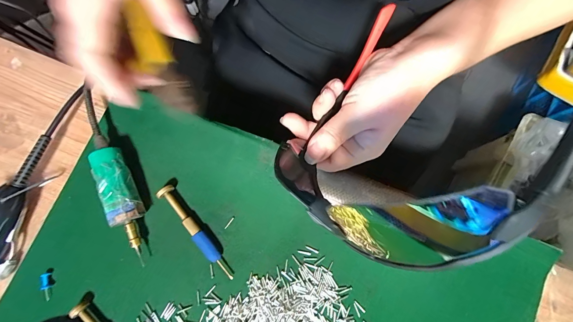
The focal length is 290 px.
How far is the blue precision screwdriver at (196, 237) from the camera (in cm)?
25.1
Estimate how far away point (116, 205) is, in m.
0.238
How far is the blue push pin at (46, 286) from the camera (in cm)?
24.9
